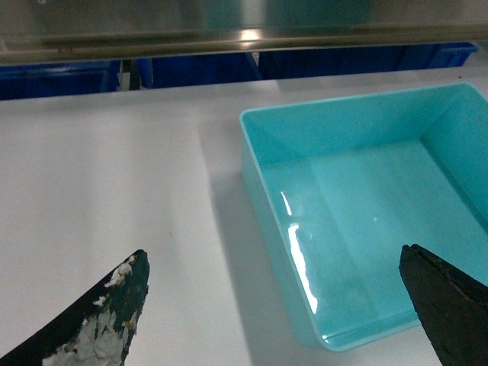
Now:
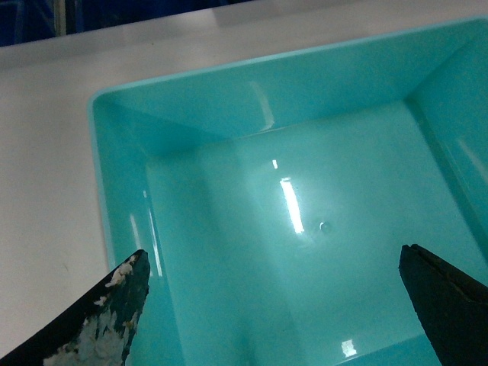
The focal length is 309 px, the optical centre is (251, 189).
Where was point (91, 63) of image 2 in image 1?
[199, 108]
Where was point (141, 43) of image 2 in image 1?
[233, 98]
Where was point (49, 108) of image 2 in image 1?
[172, 134]
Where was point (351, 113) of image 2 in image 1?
[382, 146]
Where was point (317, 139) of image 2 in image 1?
[360, 162]
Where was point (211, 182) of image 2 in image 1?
[289, 184]
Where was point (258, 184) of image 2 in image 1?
[321, 187]
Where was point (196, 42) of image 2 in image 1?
[271, 98]
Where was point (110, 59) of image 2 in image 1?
[211, 107]
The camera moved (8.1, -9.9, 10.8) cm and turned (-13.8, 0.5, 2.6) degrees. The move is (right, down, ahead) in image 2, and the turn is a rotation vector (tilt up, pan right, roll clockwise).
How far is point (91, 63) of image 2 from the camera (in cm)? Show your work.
Same point in image 1: (199, 108)
Lens distortion: small
Without the rotation = (199, 108) rotated by (13.8, -0.5, -2.6) degrees = (185, 24)
Parallax in x = 185 − 91 = 94 px
Pixels from centre = 185 − 251 = -66 px
Depth = (focal length × move right − pixels from centre × move ahead) / parallax = (309 × 8.1 − (-66) × 10.8) / 94 = (2502.9 − (-712.8)) / 94 = 3215.7 / 94 = 34.2 cm
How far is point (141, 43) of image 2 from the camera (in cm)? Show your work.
Same point in image 1: (233, 98)
Lens distortion: small
Without the rotation = (233, 98) rotated by (13.8, -0.5, -2.6) degrees = (222, 10)
Parallax in x = 222 − 141 = 81 px
Pixels from centre = 222 − 251 = -29 px
Depth = (focal length × move right − pixels from centre × move ahead) / parallax = (309 × 8.1 − (-29) × 10.8) / 81 = (2502.9 − (-313.2)) / 81 = 2816.1 / 81 = 34.8 cm
